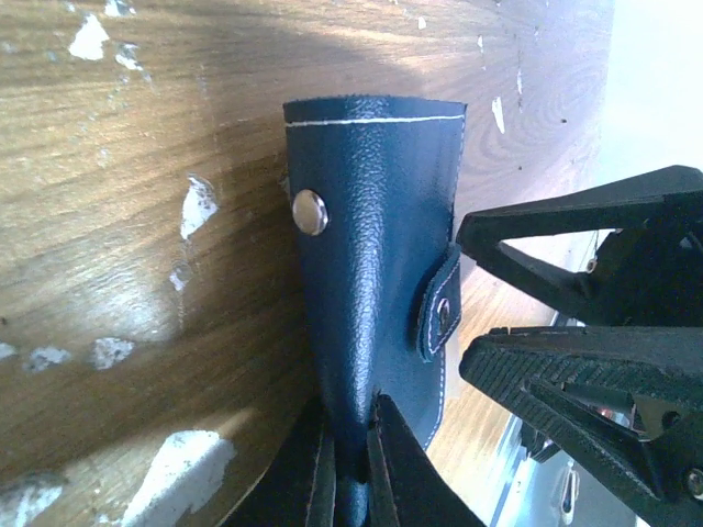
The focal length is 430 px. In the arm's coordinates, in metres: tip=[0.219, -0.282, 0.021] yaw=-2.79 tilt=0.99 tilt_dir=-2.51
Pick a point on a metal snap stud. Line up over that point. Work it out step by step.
Metal snap stud: pixel (311, 219)
Where the gripper would land: (307, 405)
Error right in the image ≈ -0.023 m
Error up in the image ≈ 0.048 m
Image right, in the arm's axes = (cos(yaw), sin(yaw)) = (cos(-2.79), sin(-2.79)) = (-0.939, -0.344)
Image up, in the arm's axes = (-sin(yaw), cos(yaw)) = (0.344, -0.939)
Move = error right * image right + error up * image up = -0.023 * (-0.939, -0.344) + 0.048 * (0.344, -0.939) = (0.038, -0.037) m
Target = tip + move = (0.219, -0.282) + (0.038, -0.037) = (0.257, -0.319) m
Distance to move = sqrt(0.038^2 + (-0.037)^2) = 0.053 m
Lined up already (within 0.02 m)? 0.053 >= 0.02, so no
